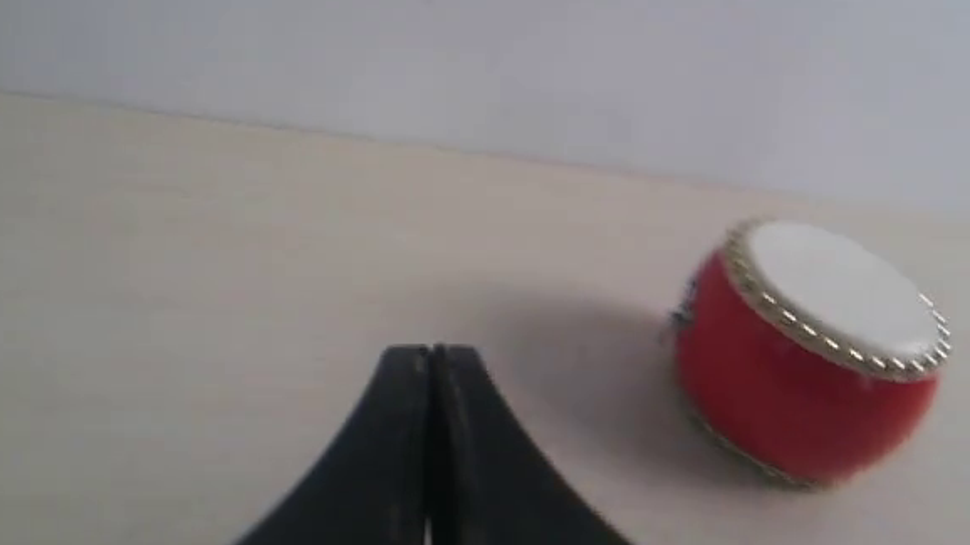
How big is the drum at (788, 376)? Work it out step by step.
True size ≈ 14.1 cm
Opposite edges: (737, 452), (870, 254)
Size in pixels = √((870 − 737)² + (452 − 254)²) = 239 px
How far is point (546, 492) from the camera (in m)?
0.079
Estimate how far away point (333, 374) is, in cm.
46.3
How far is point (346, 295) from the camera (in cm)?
51.9
